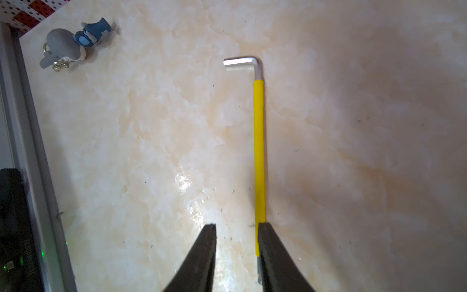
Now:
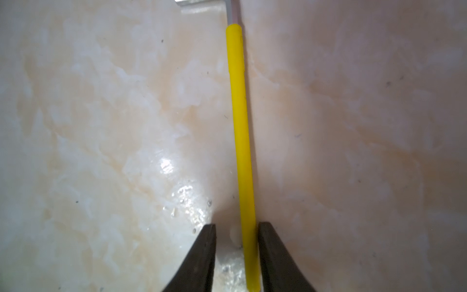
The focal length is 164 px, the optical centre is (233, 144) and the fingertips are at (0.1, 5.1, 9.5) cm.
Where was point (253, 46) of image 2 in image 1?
[269, 92]
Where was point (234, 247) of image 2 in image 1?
[247, 225]
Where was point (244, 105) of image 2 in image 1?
[261, 128]
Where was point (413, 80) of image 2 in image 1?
[376, 120]
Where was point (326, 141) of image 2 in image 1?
[315, 155]
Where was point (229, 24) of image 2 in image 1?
[255, 79]
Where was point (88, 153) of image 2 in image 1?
[158, 151]
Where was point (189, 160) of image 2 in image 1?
[222, 161]
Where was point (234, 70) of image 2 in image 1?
[256, 107]
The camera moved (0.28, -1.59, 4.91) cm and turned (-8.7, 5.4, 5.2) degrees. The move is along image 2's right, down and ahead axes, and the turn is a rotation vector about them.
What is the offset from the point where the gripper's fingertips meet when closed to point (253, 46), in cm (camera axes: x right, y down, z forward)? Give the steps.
In image 1: (269, 92)
Lens distortion: small
Without the rotation = (269, 92) rotated by (8.7, -5.4, -5.2) degrees = (249, 61)
Disparity in y = 61 - 46 = 15 px
Pixels from centre = 61 - 144 = -83 px
Depth = (focal length · move down - pixels from centre · move ahead) / disparity = (164 · (-1.59) - (-83) · 4.91) / 15 = (-260.76 - (-407.53)) / 15 = 146.77 / 15 = 9.8 cm
Right of the camera ≈ 1.2 cm
Down from the camera ≈ -5.5 cm
Offset = (right, down, depth) - fingertips = (1.2, -5.5, 9.8) - (0.1, 5.1, 9.5) = (1.1, -10.6, 0.3) cm
Between the fingers? no
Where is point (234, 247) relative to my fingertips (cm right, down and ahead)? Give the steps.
In image 1: (247, 225)
Lens distortion: small
Without the rotation = (247, 225) rotated by (8.7, -5.4, -5.2) degrees = (237, 195)
Disparity in y = 195 - 247 = -52 px
Pixels from centre = 195 - 144 = 51 px
Depth = (focal length · move down - pixels from centre · move ahead) / disparity = (164 · (-1.59) - 51 · 4.91) / (-52) = (-260.76 - 250.41) / (-52) = -511.17 / (-52) = 9.8 cm
Right of the camera ≈ 0.0 cm
Down from the camera ≈ 5.8 cm
Offset = (right, down, depth) - fingertips = (0.0, 5.8, 9.8) - (0.1, 5.1, 9.5) = (-0.1, 0.7, 0.3) cm
Between the fingers? yes
